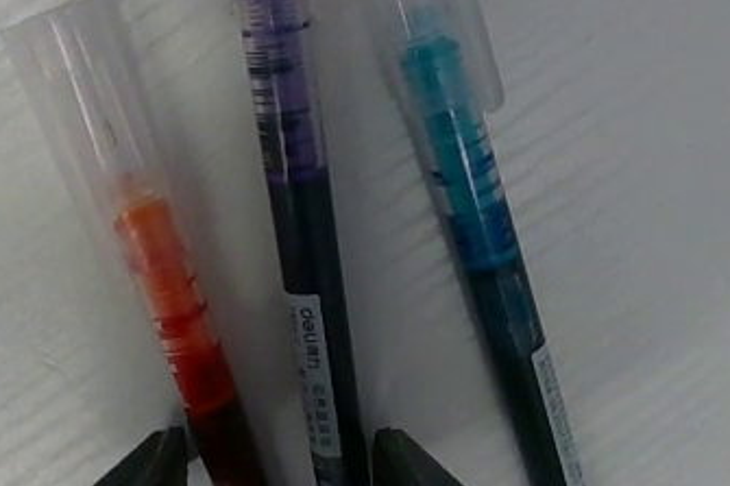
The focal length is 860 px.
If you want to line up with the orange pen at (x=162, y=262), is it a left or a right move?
The orange pen at (x=162, y=262)? left.
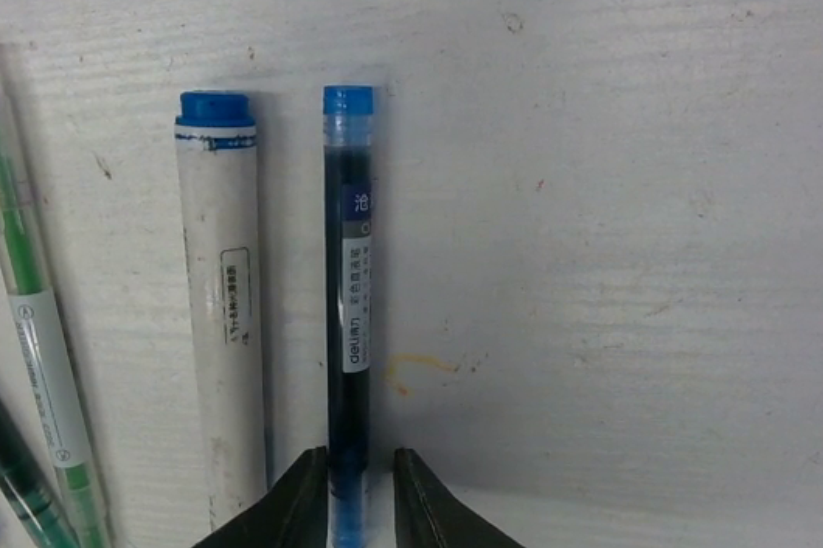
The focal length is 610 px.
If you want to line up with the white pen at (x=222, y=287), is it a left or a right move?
The white pen at (x=222, y=287)? left.
